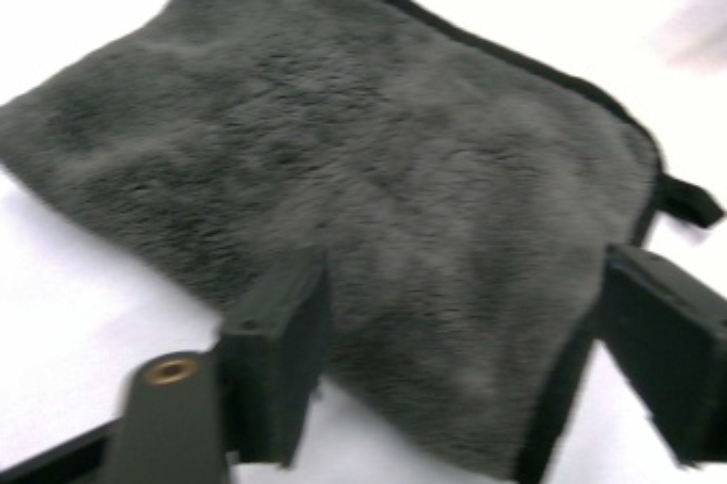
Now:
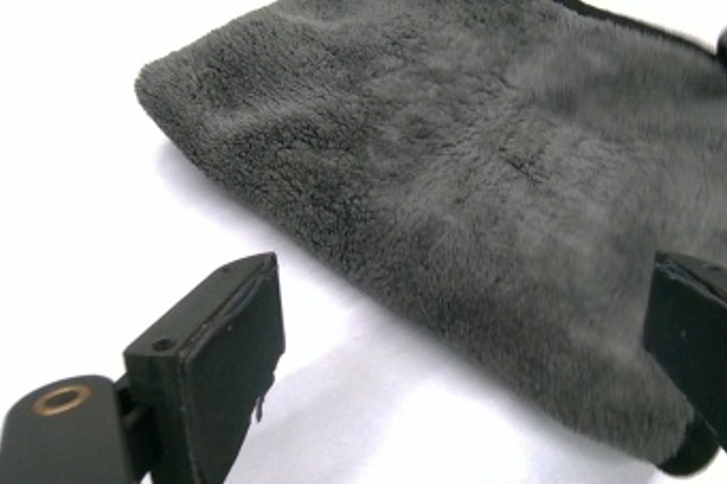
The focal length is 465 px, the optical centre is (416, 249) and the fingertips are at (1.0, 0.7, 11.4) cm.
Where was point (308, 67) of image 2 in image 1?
[167, 98]
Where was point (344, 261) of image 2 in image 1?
[203, 299]
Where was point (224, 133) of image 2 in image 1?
[75, 178]
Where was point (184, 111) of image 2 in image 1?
[31, 159]
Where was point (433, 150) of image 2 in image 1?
[298, 174]
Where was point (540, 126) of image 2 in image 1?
[411, 141]
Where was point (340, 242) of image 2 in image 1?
[196, 281]
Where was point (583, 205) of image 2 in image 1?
[448, 222]
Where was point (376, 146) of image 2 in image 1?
[235, 176]
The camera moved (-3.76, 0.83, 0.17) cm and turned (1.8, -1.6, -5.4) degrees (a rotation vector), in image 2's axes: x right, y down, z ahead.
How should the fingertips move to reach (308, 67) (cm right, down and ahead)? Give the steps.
In image 1: (167, 98)
Lens distortion: small
Corrected for the turn = (167, 98) rotated by (-1.8, 1.6, 5.4) degrees = (200, 94)
Parallax in x = 200 − 308 = -108 px
Pixels from centre = 200 − 416 = -216 px
Depth = (focal length × move right − pixels from centre × move ahead) / parallax = (465 × (-3.76) − (-216) × 0.17) / (-108) = (-1748.4 − (-36.72)) / (-108) = -1711.68 / (-108) = 15.8 cm
Right of the camera = (x − centre x) × depth / focal length = (308 − 416) × 15.8 / 465 = -3.7 cm
Down from the camera = (y − centre y) × depth / focal length = (67 − 249) × 15.8 / 465 = -6.2 cm
From the fingertips = (right, down, depth) − fingertips = (-3.7, -6.2, 15.8) − (1.0, 0.7, 11.4) = (-4.7, -6.9, 4.4) cm
Would the fingertips close on that exact spot? no
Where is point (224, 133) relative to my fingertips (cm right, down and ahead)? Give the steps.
In image 1: (75, 178)
Lens distortion: small
Corrected for the turn = (75, 178) rotated by (-1.8, 1.6, 5.4) degrees = (104, 164)
Parallax in x = 104 − 224 = -120 px
Pixels from centre = 104 − 416 = -312 px
Depth = (focal length × move right − pixels from centre × move ahead) / parallax = (465 × (-3.76) − (-312) × 0.17) / (-120) = (-1748.4 − (-53.04)) / (-120) = -1695.36 / (-120) = 14.1 cm
Right of the camera = (x − centre x) × depth / focal length = (224 − 416) × 14.1 / 465 = -5.8 cm
Down from the camera = (y − centre y) × depth / focal length = (133 − 249) × 14.1 / 465 = -3.5 cm
From the fingertips = (right, down, depth) − fingertips = (-5.8, -3.5, 14.1) − (1.0, 0.7, 11.4) = (-6.8, -4.2, 2.7) cm
Would the fingertips close on that exact spot? no
